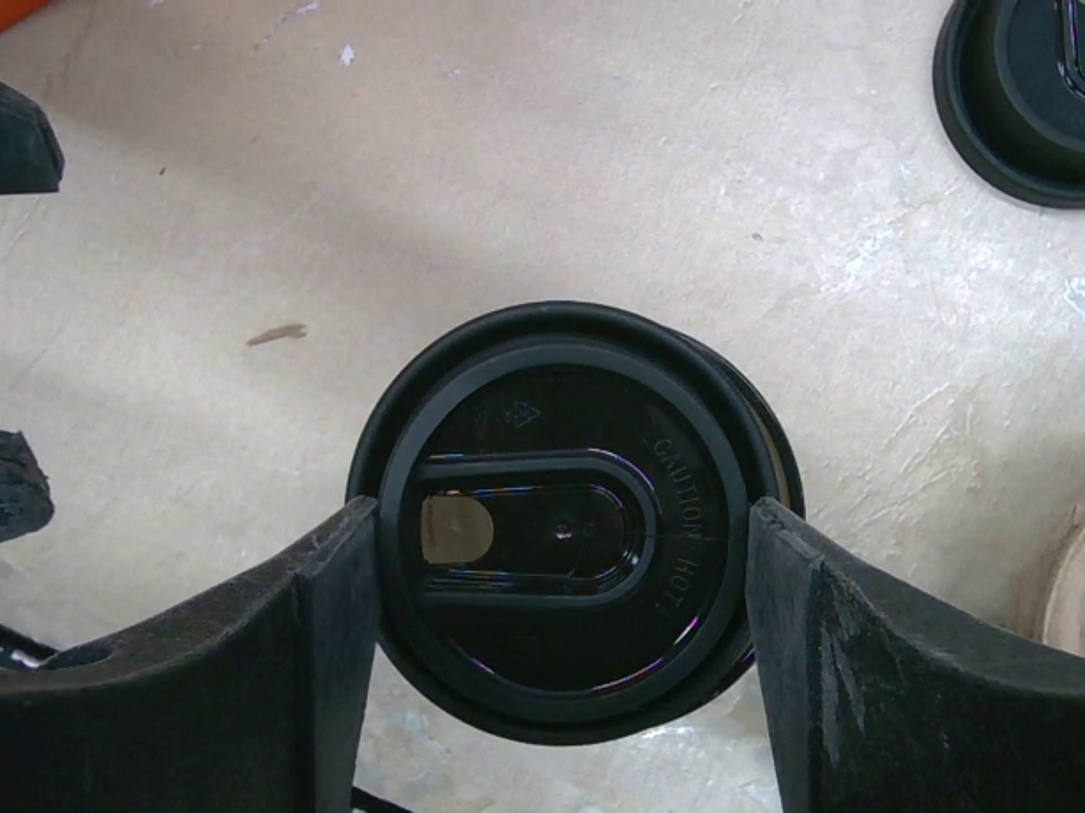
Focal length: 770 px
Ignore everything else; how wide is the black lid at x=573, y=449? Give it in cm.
8 cm.
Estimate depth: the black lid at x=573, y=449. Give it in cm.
15 cm.
